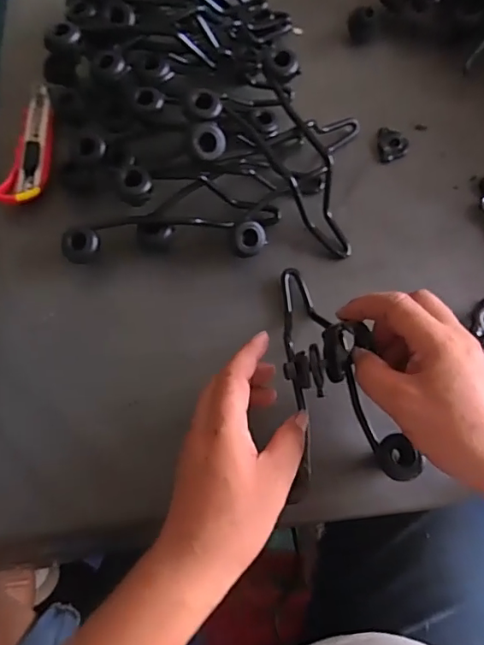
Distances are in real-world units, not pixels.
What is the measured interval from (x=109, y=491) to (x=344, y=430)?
208 millimetres

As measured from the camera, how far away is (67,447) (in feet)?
1.383

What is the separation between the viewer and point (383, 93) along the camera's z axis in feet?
1.818

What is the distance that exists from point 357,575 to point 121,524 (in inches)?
9.44

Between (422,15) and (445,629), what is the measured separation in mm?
623

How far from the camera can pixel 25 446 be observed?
0.411 meters

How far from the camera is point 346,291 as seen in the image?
0.463 meters

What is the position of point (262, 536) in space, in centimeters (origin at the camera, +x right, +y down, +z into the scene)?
(1.2, 13.2, 31.3)

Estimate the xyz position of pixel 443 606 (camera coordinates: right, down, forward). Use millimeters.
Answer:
(177, 249, 446)

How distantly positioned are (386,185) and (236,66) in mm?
199

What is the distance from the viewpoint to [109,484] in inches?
16.52

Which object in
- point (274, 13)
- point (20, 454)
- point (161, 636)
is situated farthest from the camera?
point (274, 13)

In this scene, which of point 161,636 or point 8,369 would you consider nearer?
point 161,636

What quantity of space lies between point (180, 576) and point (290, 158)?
0.391m

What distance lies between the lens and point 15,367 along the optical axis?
0.435 meters

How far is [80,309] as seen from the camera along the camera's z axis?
0.462 metres

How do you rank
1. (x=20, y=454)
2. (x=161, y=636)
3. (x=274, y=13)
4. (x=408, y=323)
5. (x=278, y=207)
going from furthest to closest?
1. (x=274, y=13)
2. (x=278, y=207)
3. (x=20, y=454)
4. (x=408, y=323)
5. (x=161, y=636)

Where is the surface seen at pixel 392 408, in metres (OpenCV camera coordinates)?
(0.096, 0.055, 0.323)

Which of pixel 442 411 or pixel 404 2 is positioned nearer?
pixel 442 411

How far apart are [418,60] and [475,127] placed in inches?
4.07

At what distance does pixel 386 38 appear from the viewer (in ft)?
1.885

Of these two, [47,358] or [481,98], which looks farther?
[481,98]

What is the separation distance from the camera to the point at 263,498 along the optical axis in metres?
0.312
